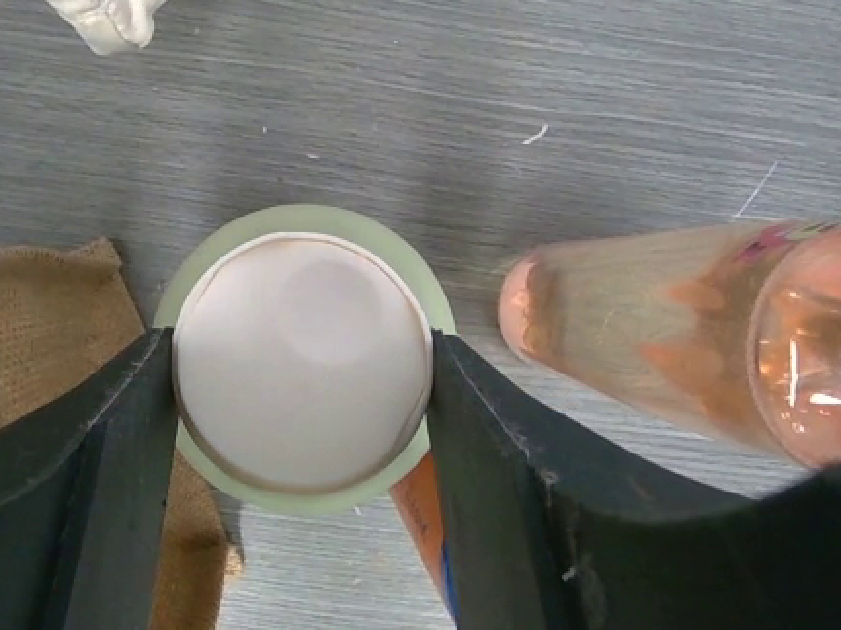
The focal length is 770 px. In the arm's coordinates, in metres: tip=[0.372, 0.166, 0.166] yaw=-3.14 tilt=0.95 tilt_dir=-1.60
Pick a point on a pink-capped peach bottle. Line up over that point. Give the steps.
Pink-capped peach bottle: at (795, 338)
Spot straight below the gripper: (302, 350)
Offset right in the picture ≈ 0.089 m
Offset up in the picture ≈ 0.003 m
Picture right, in the arm's axes = (cos(yaw), sin(yaw)) = (cos(-3.14), sin(-3.14)) = (-1.000, -0.002)
Picture up, in the arm's axes = (-sin(yaw), cos(yaw)) = (0.002, -1.000)
Move = offset right · picture right + offset up · picture up = 0.089 · (-1.000, -0.002) + 0.003 · (0.002, -1.000) = (-0.089, -0.003) m
New position = tip + move = (0.372, 0.166) + (-0.089, -0.003) = (0.283, 0.163) m
Distance to move = √((-0.089)² + (-0.003)²) = 0.089 m
Lined up already (within 0.02 m)? 0.089 ≥ 0.02, so no
